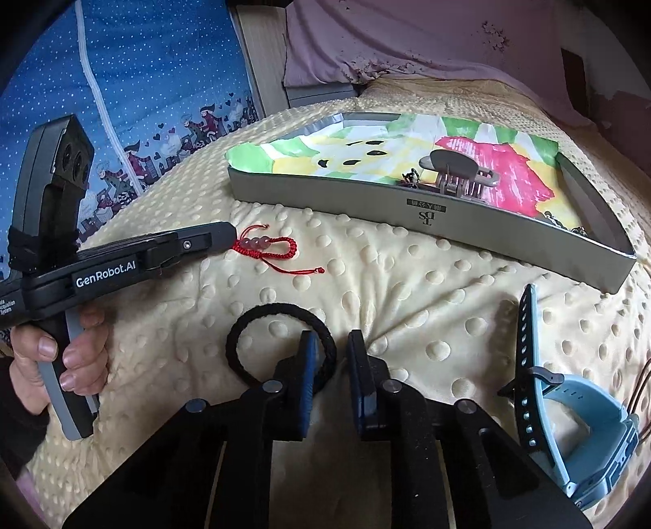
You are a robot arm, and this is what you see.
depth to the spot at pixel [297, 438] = 6.2 centimeters
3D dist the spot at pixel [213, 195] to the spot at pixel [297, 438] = 25.6 centimeters
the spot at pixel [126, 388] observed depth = 10.7 centimeters
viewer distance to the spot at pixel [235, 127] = 90.5 centimeters
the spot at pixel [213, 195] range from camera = 24.5 centimeters
